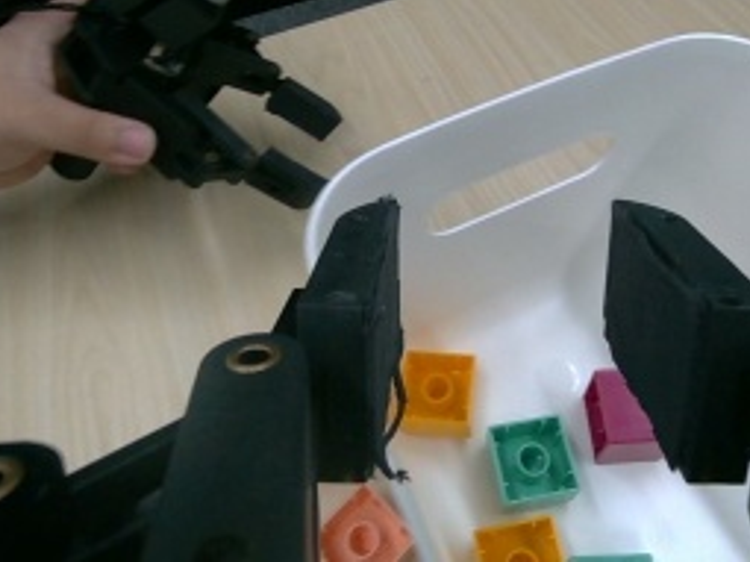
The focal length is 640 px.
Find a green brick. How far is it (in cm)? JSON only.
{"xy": [530, 460], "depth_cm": 27.0}
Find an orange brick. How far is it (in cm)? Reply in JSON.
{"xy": [439, 389], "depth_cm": 28.4}
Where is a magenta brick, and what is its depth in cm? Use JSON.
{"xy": [622, 419], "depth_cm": 26.5}
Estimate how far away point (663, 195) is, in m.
0.287
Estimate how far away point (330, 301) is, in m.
0.071
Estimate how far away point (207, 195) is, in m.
0.373
